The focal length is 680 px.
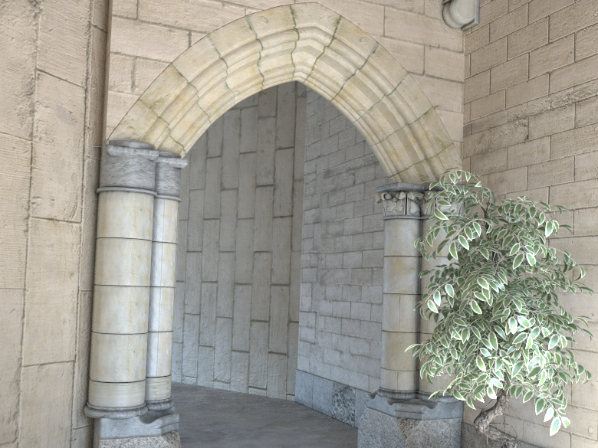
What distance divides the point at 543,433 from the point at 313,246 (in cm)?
317

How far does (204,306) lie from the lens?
7.24m

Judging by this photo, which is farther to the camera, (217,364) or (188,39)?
(217,364)

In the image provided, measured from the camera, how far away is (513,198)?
374cm

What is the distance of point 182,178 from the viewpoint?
765cm

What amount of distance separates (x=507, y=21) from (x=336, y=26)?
38.6 inches

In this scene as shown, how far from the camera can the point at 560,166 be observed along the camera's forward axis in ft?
11.2

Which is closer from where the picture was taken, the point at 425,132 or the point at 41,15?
the point at 41,15

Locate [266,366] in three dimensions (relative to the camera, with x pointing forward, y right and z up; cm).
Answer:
(662, -32, -140)

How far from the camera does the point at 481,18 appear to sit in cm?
413

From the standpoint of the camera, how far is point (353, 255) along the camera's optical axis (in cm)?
546

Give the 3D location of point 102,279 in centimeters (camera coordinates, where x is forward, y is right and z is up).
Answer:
(332, -95, -27)

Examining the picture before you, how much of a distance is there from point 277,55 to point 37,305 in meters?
1.88

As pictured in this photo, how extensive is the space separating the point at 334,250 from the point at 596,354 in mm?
2920

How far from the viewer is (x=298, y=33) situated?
3.82 meters

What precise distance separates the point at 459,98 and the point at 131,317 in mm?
2376

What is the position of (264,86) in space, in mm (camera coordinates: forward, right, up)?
(3951, -200, 794)

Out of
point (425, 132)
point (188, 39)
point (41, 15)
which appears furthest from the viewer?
point (425, 132)

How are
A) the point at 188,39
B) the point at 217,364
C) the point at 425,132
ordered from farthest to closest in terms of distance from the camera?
the point at 217,364
the point at 425,132
the point at 188,39

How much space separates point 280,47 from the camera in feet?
12.6

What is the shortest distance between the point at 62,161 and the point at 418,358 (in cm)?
232

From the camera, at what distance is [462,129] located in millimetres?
4215
